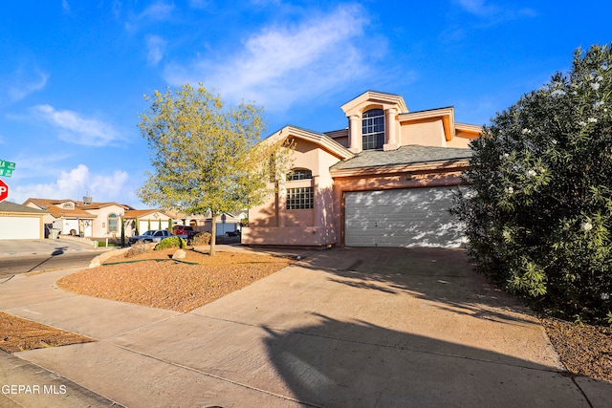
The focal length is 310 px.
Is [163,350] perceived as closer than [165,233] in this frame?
Yes

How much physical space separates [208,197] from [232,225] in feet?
134

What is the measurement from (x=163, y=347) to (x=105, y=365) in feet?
2.54

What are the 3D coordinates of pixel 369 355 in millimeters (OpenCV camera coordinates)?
(870, 2079, 4293)

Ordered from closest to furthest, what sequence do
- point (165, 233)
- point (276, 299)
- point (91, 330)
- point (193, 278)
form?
point (91, 330) → point (276, 299) → point (193, 278) → point (165, 233)

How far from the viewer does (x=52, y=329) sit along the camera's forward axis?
19.1 feet

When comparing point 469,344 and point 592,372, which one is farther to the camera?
point 469,344

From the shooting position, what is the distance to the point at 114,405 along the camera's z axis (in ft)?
10.9

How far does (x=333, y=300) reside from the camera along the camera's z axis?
6711mm

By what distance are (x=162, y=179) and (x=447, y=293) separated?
8.85 meters

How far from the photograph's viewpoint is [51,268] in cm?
1423

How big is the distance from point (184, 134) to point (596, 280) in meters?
10.7

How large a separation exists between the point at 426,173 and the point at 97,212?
153 ft

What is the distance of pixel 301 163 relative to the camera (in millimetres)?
14672

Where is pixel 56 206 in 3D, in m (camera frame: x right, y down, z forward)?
(-35.56, 0.41, 44.81)

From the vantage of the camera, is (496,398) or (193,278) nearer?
(496,398)

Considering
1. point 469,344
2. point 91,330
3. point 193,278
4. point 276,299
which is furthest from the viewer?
point 193,278

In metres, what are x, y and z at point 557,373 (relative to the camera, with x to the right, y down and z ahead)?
(2.95, 1.98, 3.67)

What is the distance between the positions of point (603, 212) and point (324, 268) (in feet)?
22.2

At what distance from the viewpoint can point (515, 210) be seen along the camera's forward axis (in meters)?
5.52

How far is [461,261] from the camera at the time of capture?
32.0ft

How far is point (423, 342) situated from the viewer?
4625mm

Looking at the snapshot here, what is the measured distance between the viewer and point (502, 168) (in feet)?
16.8
